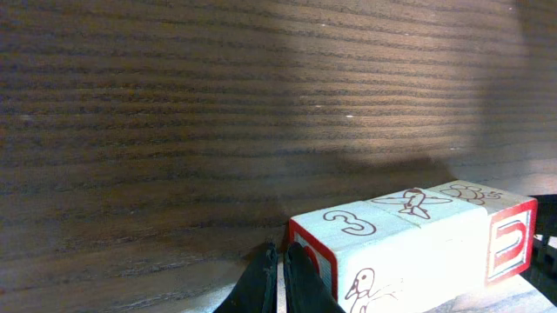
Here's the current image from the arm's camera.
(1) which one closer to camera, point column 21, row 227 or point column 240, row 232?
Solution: It's point column 21, row 227.
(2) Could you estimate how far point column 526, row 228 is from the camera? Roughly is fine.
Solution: The depth is 106 mm.
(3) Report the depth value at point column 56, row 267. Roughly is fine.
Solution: Looks like 72 mm.
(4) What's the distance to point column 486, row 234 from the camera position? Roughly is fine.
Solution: That's 97 mm.
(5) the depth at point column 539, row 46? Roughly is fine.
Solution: About 143 mm from the camera.
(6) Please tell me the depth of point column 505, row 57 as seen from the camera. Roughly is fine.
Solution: Depth: 134 mm.
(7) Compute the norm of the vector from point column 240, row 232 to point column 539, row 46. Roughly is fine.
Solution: Around 174 mm.
